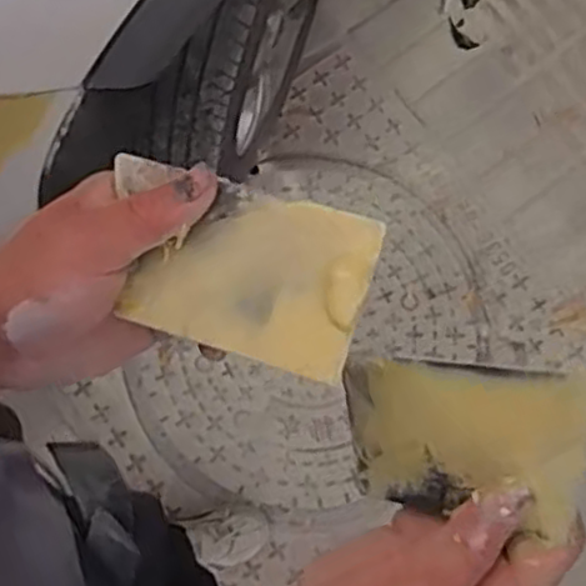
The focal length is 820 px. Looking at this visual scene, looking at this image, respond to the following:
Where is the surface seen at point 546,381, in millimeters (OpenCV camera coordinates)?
(101, 35, 328)

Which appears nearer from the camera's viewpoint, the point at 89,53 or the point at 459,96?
the point at 89,53

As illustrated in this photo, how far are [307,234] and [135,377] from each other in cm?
119.4

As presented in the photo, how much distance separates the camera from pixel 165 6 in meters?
0.898

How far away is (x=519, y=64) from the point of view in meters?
1.641

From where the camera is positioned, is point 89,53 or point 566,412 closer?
point 566,412

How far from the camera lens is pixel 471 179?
1.599m

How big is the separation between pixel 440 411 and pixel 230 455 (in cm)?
115.4

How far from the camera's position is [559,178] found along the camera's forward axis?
1.605 meters

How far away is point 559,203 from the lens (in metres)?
1.596

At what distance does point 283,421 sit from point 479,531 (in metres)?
1.171

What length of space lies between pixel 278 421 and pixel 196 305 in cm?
114.4

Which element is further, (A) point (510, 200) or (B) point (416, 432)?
(A) point (510, 200)

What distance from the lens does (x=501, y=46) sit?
1648 millimetres

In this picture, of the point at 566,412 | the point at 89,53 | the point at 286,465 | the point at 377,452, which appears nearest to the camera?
the point at 566,412

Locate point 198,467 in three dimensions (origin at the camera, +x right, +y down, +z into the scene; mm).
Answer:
(-171, 314, 1478)

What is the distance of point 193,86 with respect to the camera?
109.6cm

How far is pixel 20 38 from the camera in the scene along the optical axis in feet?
2.715

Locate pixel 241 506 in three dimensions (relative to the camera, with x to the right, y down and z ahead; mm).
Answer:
(-90, 376, 1447)

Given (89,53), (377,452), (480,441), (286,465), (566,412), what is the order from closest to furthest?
(566,412) → (480,441) → (377,452) → (89,53) → (286,465)

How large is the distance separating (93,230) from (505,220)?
1.328 meters

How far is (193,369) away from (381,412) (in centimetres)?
113.4

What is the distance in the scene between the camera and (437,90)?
1.627 metres
